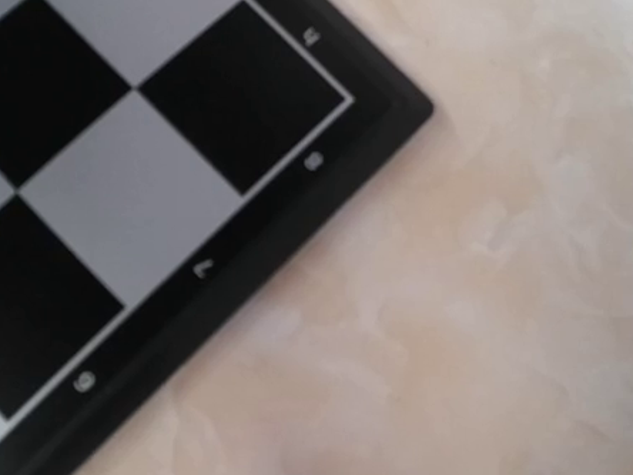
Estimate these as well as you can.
How far into the scene is the surface at (x=394, y=87), counting from the camera in centimeters? Digits only. -> 15.7
What is the Euclidean distance between the surface at (x=599, y=303) and the surface at (x=553, y=107) in centimeters? Digits only. -> 5.1
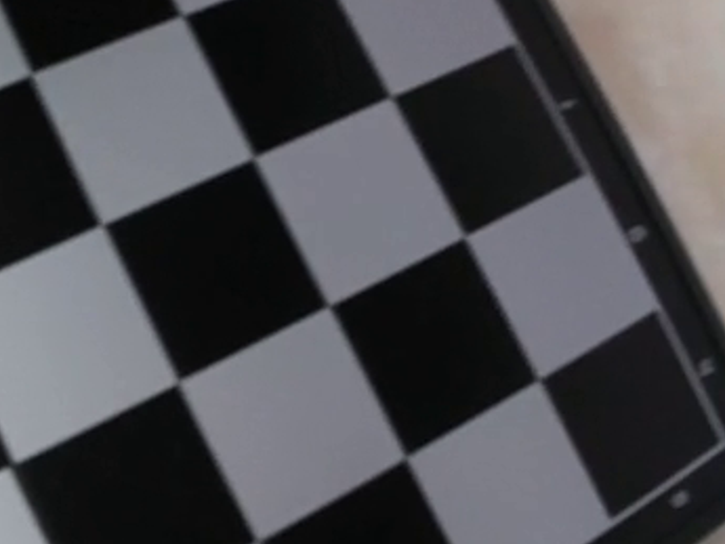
How far into the scene is the surface at (x=702, y=229), counting from the camera in centimeters? Digits only. -> 24.8
What is the Euclidean distance between the surface at (x=663, y=91) and the surface at (x=114, y=356) in centimeters? Digits only. -> 14.6
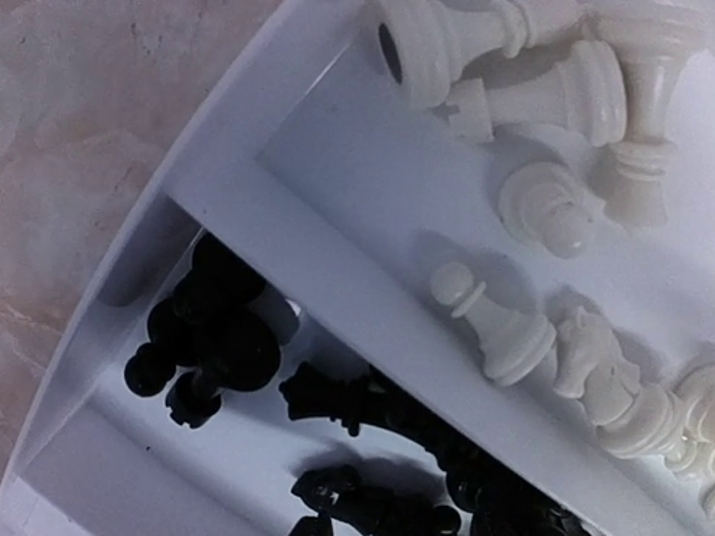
How far into the scene is the surface at (x=361, y=29), counting from the camera in centimeters? Digits only. -> 8.1
What is the Euclidean distance between the surface at (x=7, y=127) and the surface at (x=365, y=466) in centimeters? Digits only. -> 11.7
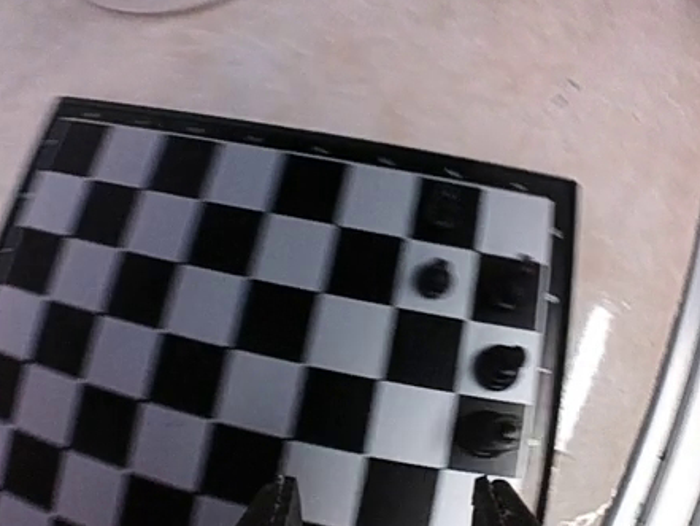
How far into the scene is the surface at (x=326, y=290), counting from the camera in centimeters? Digits only. -> 23.9
What is the Euclidean distance between the surface at (x=450, y=172) and the surface at (x=96, y=35) in centimeters? Digits only. -> 23.8
